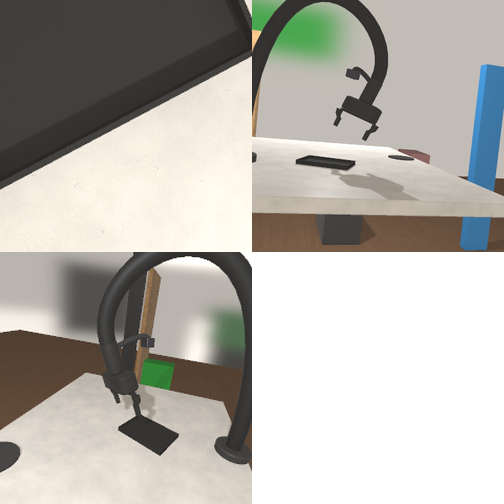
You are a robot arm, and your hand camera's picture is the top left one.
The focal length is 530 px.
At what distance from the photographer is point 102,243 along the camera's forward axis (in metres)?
0.256

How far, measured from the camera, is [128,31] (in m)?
0.244

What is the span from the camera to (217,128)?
0.864ft

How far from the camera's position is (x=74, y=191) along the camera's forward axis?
250mm

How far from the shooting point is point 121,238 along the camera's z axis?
0.258 metres
